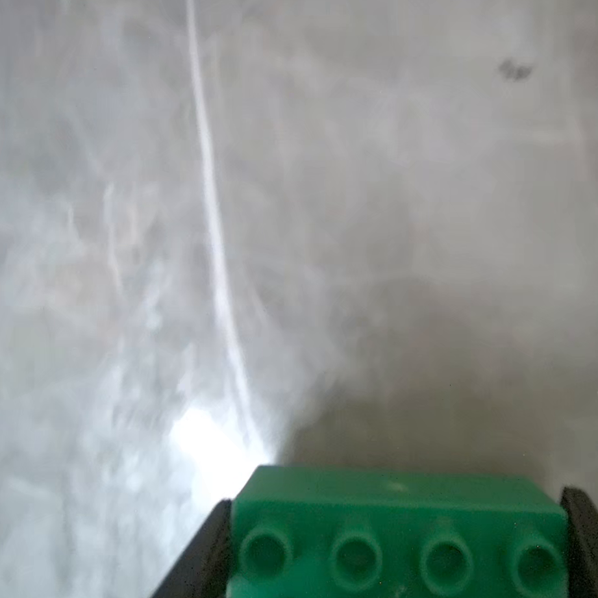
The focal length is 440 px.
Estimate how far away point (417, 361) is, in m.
0.109
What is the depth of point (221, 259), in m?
0.114
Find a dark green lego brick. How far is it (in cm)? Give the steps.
Location: (390, 570)
Edge pixels: (233, 568), (565, 568)
Span in pixels = 565 - 233 = 332 px
Real span ≈ 5.7 cm
Distance from the camera = focal length × real span / span in pixels = 440 × 5.7 / 332 = 7.6 cm
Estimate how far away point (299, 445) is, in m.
0.112
